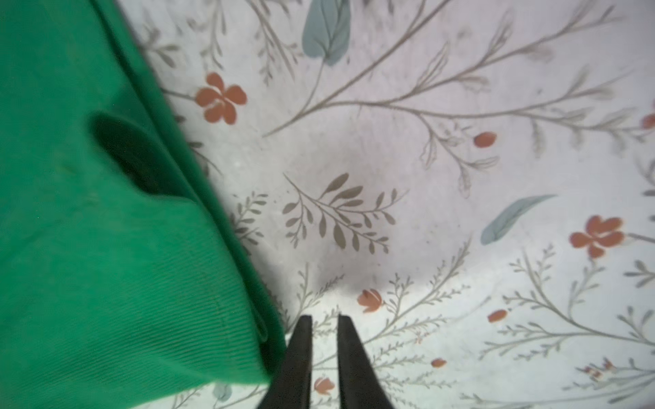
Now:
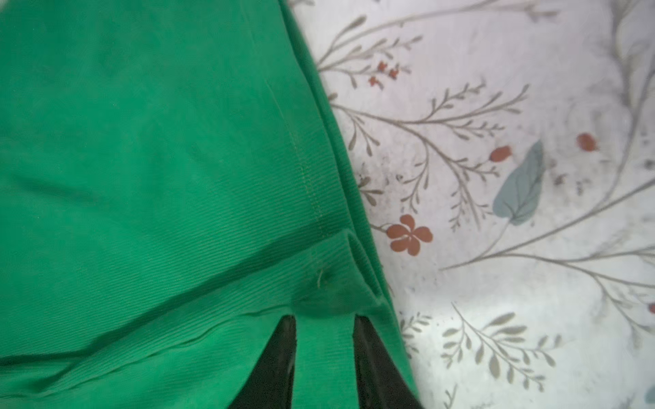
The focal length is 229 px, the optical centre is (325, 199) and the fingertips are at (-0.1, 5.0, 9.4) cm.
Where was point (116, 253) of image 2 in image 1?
out of view
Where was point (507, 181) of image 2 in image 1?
[312, 8]
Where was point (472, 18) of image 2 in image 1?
out of view
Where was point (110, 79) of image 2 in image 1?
out of view
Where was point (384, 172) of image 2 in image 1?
[174, 19]
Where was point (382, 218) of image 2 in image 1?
[186, 82]
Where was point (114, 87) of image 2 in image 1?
out of view
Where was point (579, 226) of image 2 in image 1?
[396, 56]
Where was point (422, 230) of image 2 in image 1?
[234, 90]
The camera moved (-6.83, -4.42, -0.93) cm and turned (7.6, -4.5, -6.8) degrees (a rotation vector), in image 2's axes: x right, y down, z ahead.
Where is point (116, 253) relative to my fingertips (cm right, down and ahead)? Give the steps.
Same point in image 1: out of view, so can't triangulate
Estimated depth ≈ 12.2 cm
Right of the camera ≈ -11.2 cm
Down from the camera ≈ 2.7 cm
Offset = (right, down, depth) − fingertips = (-11.2, 2.7, 12.2) − (-0.1, 5.0, 9.4) = (-11.1, -2.3, 2.8) cm
If I closed now, would that point be between the fingertips? no
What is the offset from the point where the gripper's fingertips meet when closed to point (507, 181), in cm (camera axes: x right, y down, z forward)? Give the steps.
Same point in image 1: (312, 8)
Lens distortion: small
Corrected for the turn = (312, 8) rotated by (-7.6, 4.5, 6.8) degrees = (349, 55)
Shift in x = 349 − 507 = -158 px
Pixels from centre = 349 − 325 = 24 px
Depth = (focal length × move right − pixels from centre × move ahead) / shift = (229 × (-6.83) − 24 × (-0.93)) / (-158) = (-1564.07 − (-22.32)) / (-158) = -1541.75 / (-158) = 9.8 cm
Right of the camera = (x − centre x) × depth / focal length = (507 − 325) × 9.8 / 229 = 7.8 cm
Down from the camera = (y − centre y) × depth / focal length = (181 − 199) × 9.8 / 229 = -0.8 cm
Offset = (right, down, depth) − fingertips = (7.8, -0.8, 9.8) − (-0.1, 5.0, 9.4) = (7.9, -5.8, 0.4) cm
If I closed now, would that point be between the fingertips? no
